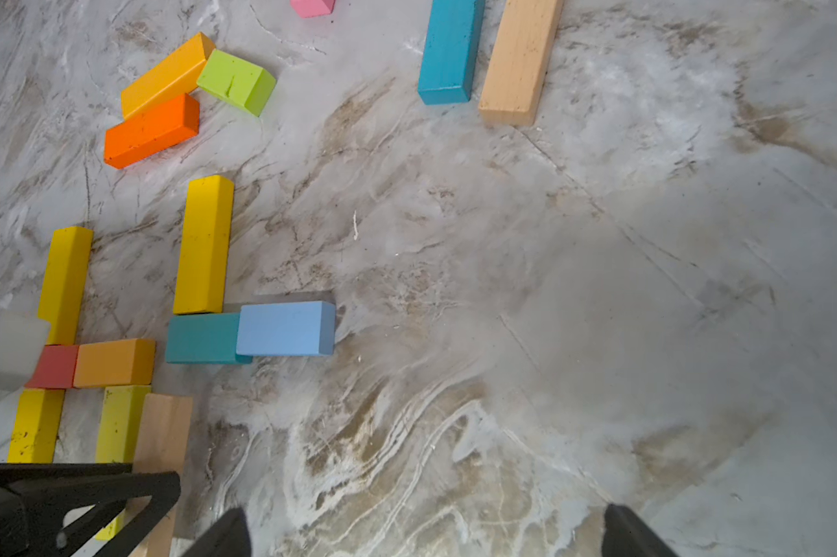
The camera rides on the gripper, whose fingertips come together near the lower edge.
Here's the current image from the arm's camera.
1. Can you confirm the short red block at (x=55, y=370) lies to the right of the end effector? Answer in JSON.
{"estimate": false}
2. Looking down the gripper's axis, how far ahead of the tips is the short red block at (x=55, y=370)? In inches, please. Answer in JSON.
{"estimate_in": 7.8}
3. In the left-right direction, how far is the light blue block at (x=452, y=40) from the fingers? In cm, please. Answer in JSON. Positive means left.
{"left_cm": -1.2}
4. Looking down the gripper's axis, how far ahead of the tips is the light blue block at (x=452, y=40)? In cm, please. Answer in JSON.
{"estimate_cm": 22.7}
